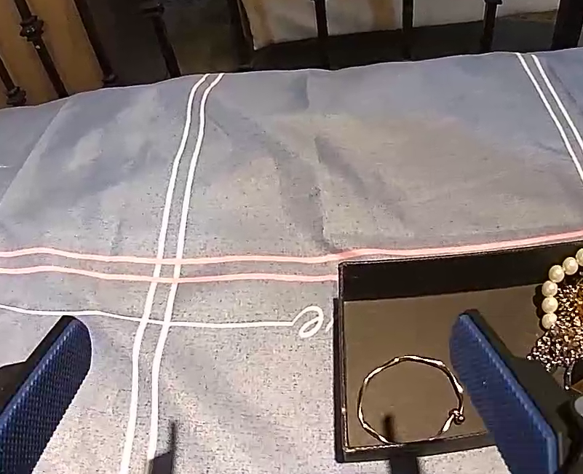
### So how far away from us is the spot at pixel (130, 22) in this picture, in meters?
That's 1.108m.

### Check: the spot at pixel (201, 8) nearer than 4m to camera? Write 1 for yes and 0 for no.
1

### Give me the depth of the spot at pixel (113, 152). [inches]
I'd say 13.5in.

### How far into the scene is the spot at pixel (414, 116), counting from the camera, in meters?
Close to 0.332m.

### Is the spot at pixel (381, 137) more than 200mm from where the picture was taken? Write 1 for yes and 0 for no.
1

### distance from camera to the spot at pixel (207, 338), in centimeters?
About 24.7cm.

